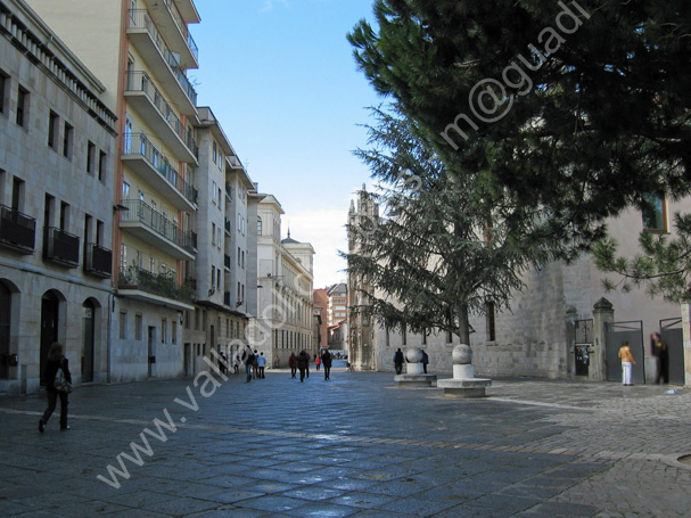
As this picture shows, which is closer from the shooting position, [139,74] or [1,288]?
[1,288]

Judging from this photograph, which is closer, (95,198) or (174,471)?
(174,471)

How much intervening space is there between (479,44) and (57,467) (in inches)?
268

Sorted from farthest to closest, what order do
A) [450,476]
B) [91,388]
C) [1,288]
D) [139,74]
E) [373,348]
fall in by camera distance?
[373,348]
[139,74]
[91,388]
[1,288]
[450,476]

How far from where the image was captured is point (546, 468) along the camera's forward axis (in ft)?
23.9

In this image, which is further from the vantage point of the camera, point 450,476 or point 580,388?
point 580,388

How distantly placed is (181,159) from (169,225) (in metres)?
5.95

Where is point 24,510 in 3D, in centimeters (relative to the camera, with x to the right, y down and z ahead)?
(-275, 215, 550)

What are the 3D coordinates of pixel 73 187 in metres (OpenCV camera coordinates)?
(-10.13, -2.67, 23.92)

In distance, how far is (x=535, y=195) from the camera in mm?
8287

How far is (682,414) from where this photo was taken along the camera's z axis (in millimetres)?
12947

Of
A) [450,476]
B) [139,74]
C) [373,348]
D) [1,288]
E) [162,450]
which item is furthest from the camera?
[373,348]

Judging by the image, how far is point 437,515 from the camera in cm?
531

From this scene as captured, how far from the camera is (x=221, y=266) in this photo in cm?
4754

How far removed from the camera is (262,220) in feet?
257

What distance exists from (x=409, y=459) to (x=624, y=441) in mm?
3528

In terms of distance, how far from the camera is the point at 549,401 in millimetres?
17058

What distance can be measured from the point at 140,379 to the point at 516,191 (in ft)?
86.5

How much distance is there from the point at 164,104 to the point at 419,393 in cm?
2229

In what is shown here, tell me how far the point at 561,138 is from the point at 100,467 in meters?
6.73

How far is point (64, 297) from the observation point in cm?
2298

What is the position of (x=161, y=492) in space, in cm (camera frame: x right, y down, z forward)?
(-179, 226, 623)

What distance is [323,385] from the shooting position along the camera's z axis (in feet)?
96.5
